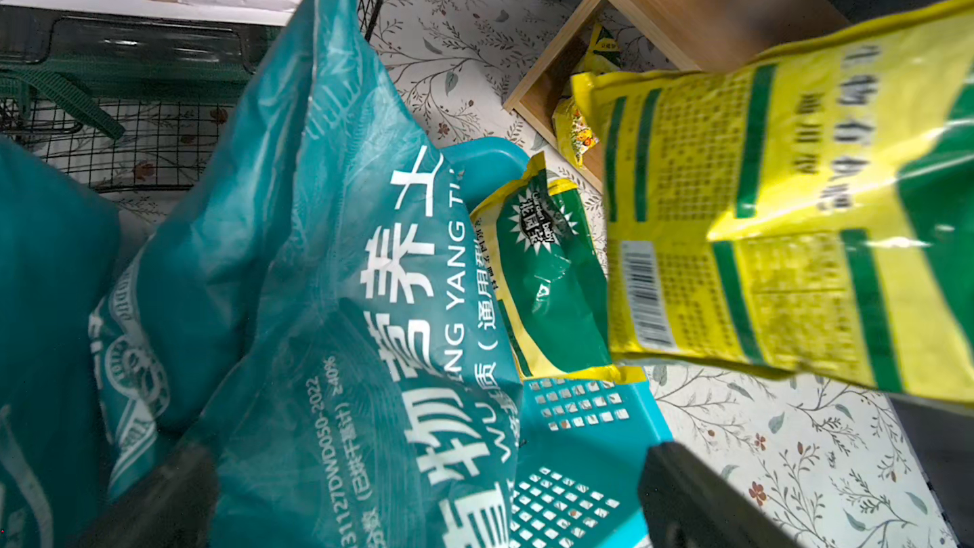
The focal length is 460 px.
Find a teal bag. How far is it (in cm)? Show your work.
Pixel: (298, 325)
Endpoints: (91, 328), (485, 272)
Size in pixels = √((485 − 91)² + (328 − 272)²) = 398 px
True size ≈ 13.9 cm
Distance from the camera = focal length × true size / size in pixels = 460 × 13.9 / 398 = 16.1 cm
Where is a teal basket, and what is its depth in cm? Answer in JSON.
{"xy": [592, 424], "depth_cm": 34.2}
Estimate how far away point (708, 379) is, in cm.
46.4
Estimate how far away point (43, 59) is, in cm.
23.2
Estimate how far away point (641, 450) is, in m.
0.31
